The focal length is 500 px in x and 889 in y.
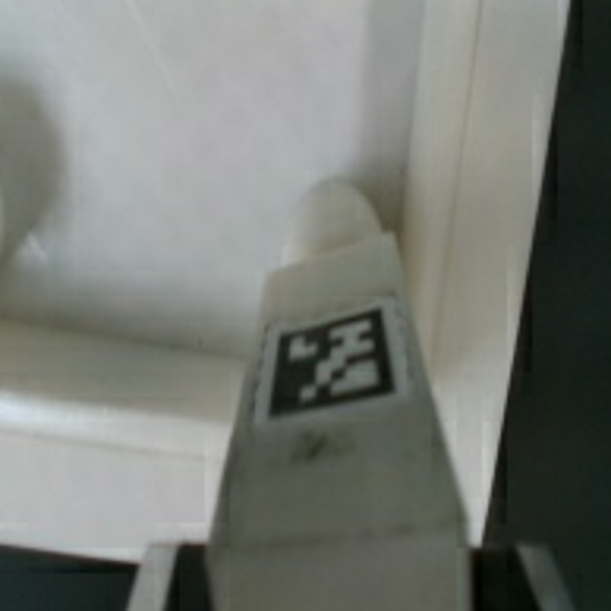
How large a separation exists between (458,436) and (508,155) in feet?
0.146

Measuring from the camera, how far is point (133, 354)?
0.151m

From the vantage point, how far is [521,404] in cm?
16.7

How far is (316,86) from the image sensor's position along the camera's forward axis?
0.142 m

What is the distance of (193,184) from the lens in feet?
0.482

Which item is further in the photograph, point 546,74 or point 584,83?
point 584,83

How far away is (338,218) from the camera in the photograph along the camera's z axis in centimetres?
13.7

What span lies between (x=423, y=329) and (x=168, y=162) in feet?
0.254

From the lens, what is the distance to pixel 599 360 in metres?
0.165

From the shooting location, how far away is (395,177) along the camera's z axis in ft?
0.485

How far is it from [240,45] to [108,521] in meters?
0.083

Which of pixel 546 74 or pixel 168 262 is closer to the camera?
pixel 546 74

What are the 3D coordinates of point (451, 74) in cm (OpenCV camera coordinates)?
(3.5, -3.1, 11.8)

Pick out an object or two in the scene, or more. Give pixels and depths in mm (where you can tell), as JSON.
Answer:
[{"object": "panel", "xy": [143, 269], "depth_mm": 152}, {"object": "leg", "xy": [338, 411]}]

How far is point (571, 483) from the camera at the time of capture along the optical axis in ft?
0.571

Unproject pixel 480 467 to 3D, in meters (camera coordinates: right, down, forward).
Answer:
(0.049, 0.026, 0.139)

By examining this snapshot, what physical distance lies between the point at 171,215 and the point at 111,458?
4.2cm
